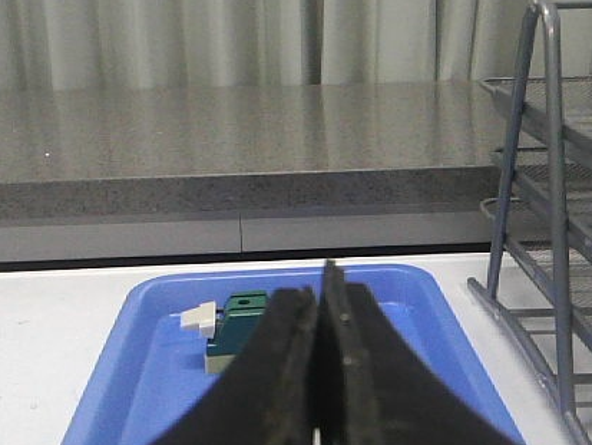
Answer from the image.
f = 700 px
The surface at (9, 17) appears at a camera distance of 129.3 cm.
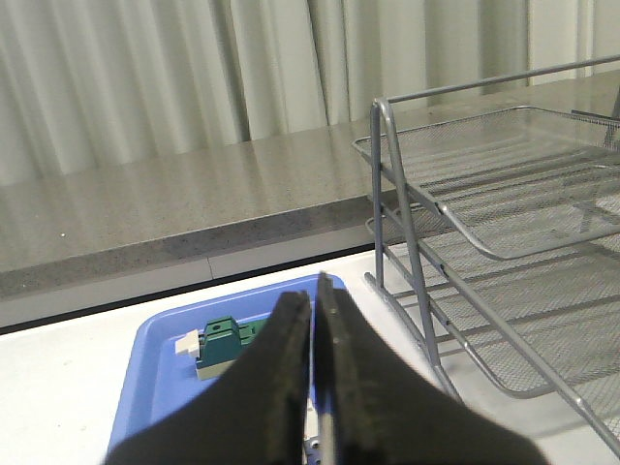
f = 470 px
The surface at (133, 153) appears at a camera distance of 128.3 cm.
